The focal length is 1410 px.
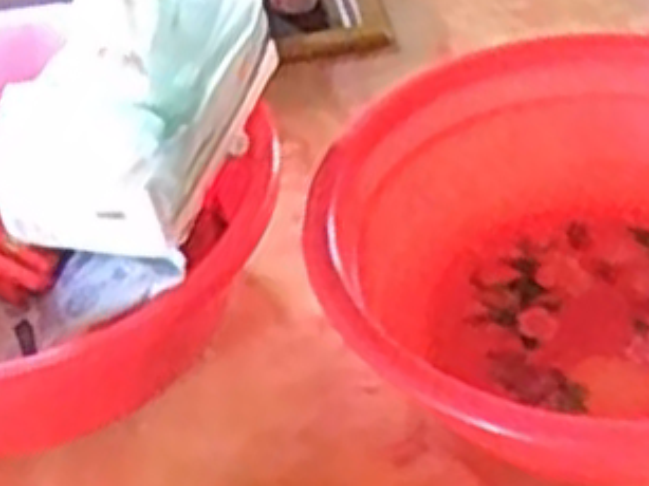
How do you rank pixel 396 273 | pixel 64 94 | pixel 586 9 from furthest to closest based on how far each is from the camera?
pixel 586 9, pixel 396 273, pixel 64 94

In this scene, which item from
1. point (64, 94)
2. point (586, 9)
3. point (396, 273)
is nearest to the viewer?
point (64, 94)

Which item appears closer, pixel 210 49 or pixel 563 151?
pixel 210 49

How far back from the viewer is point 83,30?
2.322ft

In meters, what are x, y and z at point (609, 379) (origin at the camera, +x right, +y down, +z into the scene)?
(0.150, 0.072, 0.741)

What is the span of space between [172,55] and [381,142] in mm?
139

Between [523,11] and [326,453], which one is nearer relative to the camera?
[326,453]

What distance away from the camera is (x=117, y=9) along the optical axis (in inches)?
27.86

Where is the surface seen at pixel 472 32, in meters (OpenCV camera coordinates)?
(0.104, -0.148, 1.005)

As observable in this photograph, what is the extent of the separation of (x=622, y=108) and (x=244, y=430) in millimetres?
291

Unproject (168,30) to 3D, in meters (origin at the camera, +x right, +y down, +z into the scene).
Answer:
(-0.078, -0.106, 0.709)

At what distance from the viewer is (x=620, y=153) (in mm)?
835

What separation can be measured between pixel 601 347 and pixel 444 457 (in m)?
0.110

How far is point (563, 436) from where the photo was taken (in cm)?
64.8

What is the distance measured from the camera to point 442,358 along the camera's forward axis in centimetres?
74.8

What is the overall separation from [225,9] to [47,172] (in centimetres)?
12.6

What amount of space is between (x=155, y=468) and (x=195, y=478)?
0.071ft

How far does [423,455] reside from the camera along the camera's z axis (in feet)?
2.383

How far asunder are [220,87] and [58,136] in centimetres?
8.4

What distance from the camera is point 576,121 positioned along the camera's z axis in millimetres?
835

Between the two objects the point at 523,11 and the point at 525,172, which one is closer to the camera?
the point at 525,172

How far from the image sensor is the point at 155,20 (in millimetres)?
711

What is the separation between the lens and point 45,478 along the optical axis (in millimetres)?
720
